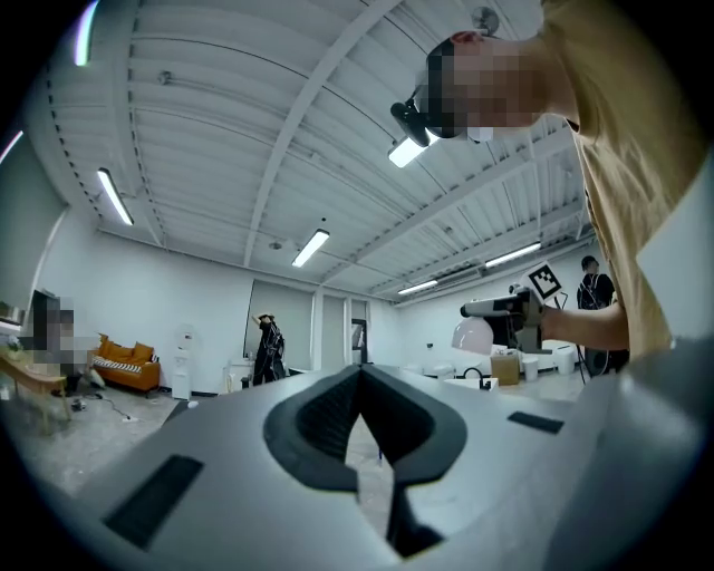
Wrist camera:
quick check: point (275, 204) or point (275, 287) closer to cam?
point (275, 204)

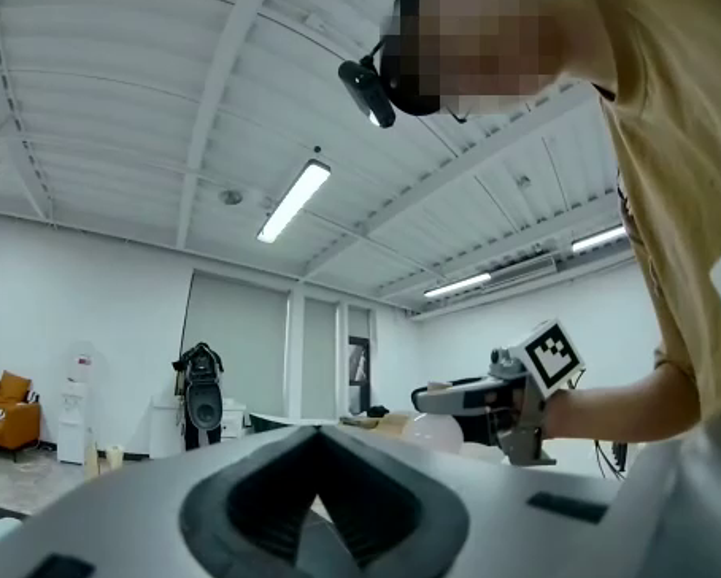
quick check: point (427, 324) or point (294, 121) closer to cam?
point (294, 121)

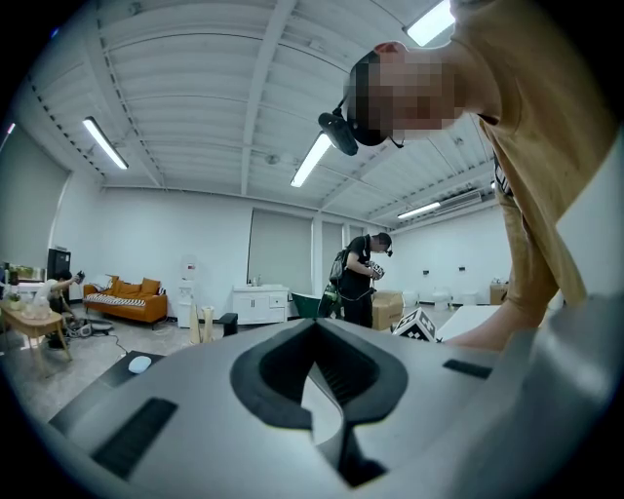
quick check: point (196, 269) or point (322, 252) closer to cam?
point (196, 269)

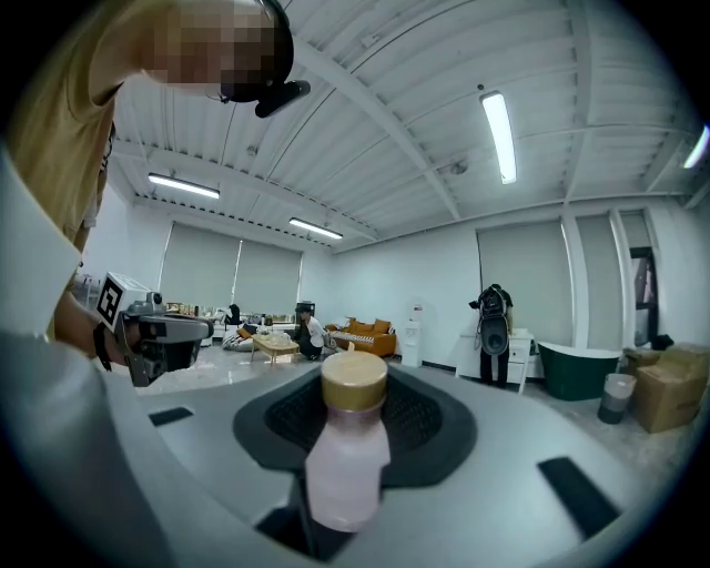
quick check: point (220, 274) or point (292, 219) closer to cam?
point (292, 219)

